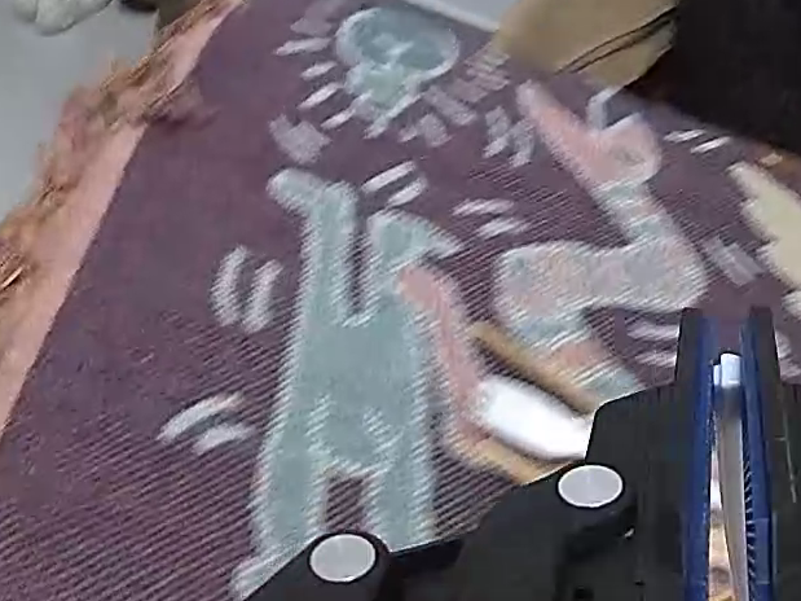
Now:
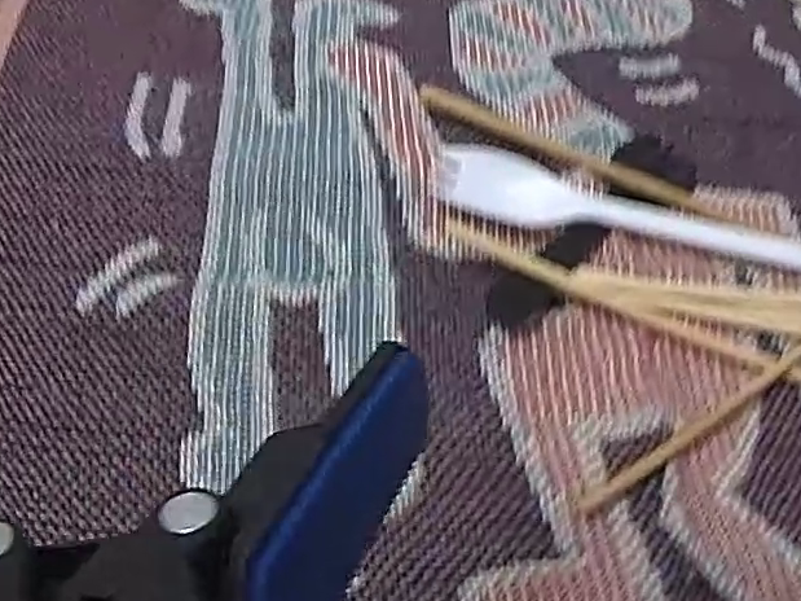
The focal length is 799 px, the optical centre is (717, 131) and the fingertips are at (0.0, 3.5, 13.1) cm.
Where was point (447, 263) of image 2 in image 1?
[472, 470]
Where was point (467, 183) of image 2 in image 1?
[498, 410]
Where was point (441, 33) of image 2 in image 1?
[492, 271]
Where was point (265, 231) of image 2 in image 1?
[329, 412]
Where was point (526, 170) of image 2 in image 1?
[547, 407]
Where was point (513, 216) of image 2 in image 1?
[531, 445]
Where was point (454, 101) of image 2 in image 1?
[495, 338]
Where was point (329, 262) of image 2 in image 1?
[379, 449]
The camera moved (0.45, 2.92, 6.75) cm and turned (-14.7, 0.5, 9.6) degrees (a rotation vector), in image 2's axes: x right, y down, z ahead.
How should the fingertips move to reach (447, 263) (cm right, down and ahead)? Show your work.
Match in image 1: (472, 470)
Lens distortion: too large to triangulate
Depth: about 24.2 cm
Right of the camera: about -8.6 cm
Down from the camera: about 4.2 cm
Offset = (right, down, depth) - fingertips = (-8.6, 4.2, 24.2) - (0.0, 3.5, 13.1) = (-8.6, 0.7, 11.1) cm
Would the fingertips close on that exact spot? no
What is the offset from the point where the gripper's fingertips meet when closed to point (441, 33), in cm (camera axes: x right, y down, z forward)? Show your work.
Match in image 1: (492, 271)
Lens distortion: too large to triangulate
Depth: about 31.3 cm
Right of the camera: about -11.3 cm
Down from the camera: about -4.0 cm
Offset = (right, down, depth) - fingertips = (-11.3, -4.0, 31.3) - (0.0, 3.5, 13.1) = (-11.3, -7.5, 18.2) cm
Would the fingertips close on that exact spot? no
